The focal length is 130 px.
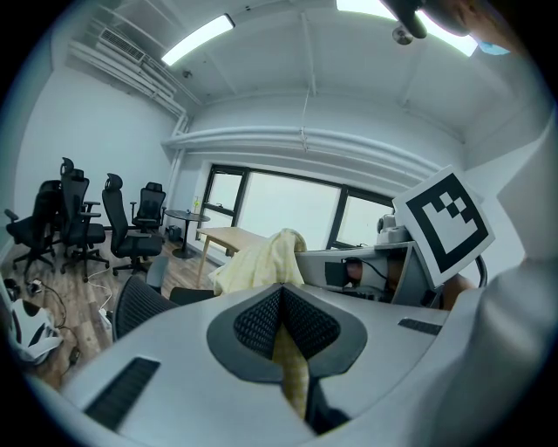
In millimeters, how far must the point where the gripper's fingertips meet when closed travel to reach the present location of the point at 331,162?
2089

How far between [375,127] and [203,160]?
3428 mm

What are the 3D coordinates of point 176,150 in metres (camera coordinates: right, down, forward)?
(-2.690, -1.857, 2.659)

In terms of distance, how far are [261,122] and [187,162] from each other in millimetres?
2179

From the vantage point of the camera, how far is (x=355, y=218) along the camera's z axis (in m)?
2.071

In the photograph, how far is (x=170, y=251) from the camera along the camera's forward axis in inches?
86.87

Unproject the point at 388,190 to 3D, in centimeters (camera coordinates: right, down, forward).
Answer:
(166.3, -47.6, 165.5)

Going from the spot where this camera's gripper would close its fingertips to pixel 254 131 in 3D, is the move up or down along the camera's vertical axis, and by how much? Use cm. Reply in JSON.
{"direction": "up", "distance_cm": 125.9}

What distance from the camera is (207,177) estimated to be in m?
2.838

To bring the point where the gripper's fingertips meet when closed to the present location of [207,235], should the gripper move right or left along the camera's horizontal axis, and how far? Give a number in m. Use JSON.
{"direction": "left", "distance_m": 0.849}

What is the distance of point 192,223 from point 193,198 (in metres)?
0.604

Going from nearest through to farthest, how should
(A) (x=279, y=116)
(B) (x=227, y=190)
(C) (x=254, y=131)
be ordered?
(C) (x=254, y=131), (A) (x=279, y=116), (B) (x=227, y=190)

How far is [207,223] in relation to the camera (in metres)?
2.914

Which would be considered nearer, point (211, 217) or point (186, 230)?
point (186, 230)

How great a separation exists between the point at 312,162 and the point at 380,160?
0.972 metres

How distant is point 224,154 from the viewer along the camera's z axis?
245.1 centimetres

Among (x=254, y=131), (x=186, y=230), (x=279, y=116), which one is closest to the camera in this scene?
(x=254, y=131)

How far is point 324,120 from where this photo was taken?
1766 millimetres

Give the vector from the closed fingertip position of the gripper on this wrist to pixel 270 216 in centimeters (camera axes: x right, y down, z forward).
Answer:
(-18.2, -14.6, 238.3)

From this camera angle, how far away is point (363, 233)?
203.0cm

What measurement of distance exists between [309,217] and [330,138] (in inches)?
51.89

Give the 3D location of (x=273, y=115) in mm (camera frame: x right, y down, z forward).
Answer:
(-118, -1921, 2002)

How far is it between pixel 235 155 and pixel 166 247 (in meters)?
2.434

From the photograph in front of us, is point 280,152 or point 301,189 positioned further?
point 301,189

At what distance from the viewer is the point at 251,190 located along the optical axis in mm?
2635

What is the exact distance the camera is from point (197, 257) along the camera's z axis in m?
2.411
